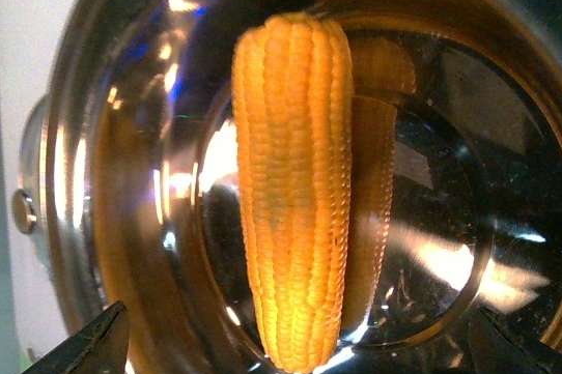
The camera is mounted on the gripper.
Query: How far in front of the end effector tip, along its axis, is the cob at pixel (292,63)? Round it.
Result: 3 in
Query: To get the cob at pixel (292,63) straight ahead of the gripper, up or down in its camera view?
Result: Up
